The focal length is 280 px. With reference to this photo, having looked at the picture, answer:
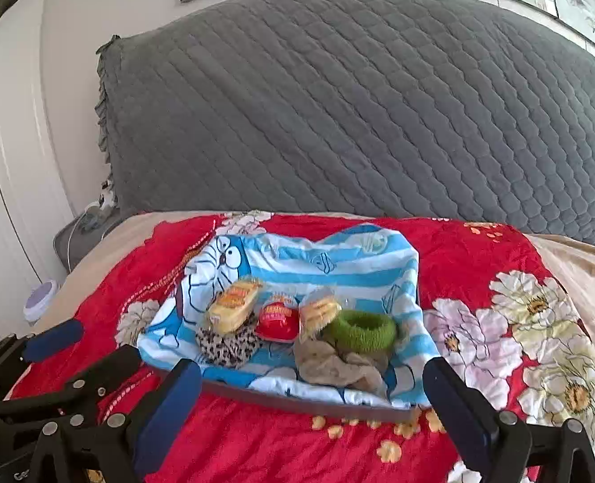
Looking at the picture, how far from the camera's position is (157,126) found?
24.08 inches

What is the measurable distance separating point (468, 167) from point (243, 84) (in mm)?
523

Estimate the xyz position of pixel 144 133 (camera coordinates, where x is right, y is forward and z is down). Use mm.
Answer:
(-417, 626, -309)

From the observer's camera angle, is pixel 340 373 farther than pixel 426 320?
No

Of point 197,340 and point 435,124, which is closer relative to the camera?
point 197,340

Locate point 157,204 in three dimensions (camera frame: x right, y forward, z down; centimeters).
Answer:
(-39.7, 70.7, -11.5)

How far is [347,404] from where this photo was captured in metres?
0.195

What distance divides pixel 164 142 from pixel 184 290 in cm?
48.1

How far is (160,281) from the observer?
421 millimetres

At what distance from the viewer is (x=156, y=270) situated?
0.447 meters

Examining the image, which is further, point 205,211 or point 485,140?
point 205,211

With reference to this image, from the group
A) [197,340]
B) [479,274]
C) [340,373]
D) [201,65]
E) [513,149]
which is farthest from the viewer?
[201,65]

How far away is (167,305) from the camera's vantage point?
0.316 m

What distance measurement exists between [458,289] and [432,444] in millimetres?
218

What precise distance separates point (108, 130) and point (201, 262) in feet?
2.154

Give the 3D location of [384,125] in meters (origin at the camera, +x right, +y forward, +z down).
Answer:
(0.172, 0.512, -0.244)

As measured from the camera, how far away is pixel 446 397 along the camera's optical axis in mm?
76

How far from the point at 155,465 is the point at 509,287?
0.419 meters

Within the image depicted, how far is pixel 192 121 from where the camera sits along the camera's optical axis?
59.3 centimetres

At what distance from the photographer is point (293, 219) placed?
0.541 meters

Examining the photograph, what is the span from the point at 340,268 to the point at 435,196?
321 millimetres

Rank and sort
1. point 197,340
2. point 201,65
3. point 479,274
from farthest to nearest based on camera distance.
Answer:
point 201,65 > point 479,274 > point 197,340

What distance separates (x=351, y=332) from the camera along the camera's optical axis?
0.233 m
